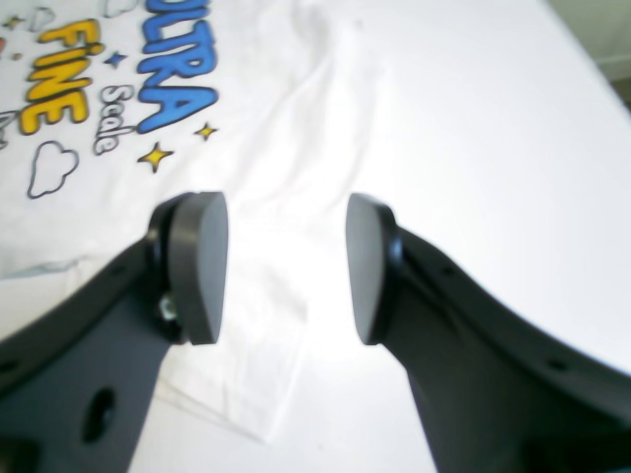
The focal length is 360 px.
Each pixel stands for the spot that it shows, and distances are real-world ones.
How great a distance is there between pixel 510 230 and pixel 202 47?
11.24 inches

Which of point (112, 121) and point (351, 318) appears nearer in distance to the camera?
point (351, 318)

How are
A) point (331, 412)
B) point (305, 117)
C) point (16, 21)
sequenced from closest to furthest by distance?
point (331, 412) → point (305, 117) → point (16, 21)

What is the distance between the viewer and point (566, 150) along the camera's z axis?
0.770 ft

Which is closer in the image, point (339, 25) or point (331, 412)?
point (331, 412)

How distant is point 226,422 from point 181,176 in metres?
0.17

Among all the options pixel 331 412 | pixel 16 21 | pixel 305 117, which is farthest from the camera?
pixel 16 21

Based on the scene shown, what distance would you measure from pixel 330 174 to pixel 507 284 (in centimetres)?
12.2

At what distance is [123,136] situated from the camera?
0.922 feet

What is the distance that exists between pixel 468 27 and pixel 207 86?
20.8 centimetres

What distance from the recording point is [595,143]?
9.27 inches

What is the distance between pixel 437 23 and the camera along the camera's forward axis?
289mm

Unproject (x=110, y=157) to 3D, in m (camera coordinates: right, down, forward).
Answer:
(-0.165, -0.063, 0.275)

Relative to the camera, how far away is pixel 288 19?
31.4cm

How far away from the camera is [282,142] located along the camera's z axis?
259mm

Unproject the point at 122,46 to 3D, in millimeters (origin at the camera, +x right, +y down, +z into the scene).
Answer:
(-186, -183, 331)

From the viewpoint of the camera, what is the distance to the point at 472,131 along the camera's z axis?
0.24 metres

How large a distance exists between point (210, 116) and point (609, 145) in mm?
268

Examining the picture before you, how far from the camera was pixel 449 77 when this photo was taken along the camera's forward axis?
0.872ft

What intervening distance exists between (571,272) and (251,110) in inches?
9.08

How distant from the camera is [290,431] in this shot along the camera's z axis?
189 millimetres

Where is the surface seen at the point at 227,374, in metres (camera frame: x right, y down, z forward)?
(-0.051, 0.080, 0.203)
